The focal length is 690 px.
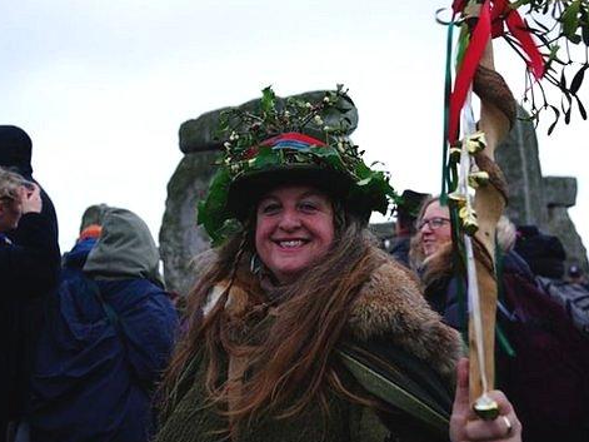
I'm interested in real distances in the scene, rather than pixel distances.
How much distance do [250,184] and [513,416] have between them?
1.16 meters

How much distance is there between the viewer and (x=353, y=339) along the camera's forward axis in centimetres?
185

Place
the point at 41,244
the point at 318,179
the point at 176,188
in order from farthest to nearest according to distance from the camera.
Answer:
the point at 176,188
the point at 41,244
the point at 318,179

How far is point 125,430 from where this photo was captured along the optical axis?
331 cm

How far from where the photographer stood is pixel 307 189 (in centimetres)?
215

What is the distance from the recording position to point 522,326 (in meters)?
3.40

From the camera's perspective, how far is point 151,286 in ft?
12.1

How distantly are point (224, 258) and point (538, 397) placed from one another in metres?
1.93

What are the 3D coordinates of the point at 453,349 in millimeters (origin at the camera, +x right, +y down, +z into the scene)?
(415, 334, 1829)

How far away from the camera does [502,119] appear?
1.36 metres

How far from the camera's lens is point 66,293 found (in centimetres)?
357

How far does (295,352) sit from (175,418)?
44cm

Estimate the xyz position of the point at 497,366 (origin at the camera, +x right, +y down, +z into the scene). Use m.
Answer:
(0.96, 0.68, 3.31)

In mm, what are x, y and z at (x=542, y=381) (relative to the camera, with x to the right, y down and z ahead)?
(1204, 774, 3412)

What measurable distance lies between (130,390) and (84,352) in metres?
0.29

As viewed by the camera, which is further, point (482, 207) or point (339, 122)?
point (339, 122)

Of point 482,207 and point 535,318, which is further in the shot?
point 535,318

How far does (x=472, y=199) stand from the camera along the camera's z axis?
1.32 meters

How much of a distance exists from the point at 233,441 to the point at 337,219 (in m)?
0.74

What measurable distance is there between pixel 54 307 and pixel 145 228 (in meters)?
0.63

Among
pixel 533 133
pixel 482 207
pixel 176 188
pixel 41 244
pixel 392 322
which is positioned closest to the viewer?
pixel 482 207

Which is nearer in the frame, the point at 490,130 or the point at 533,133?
the point at 490,130

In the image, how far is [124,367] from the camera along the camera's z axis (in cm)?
343
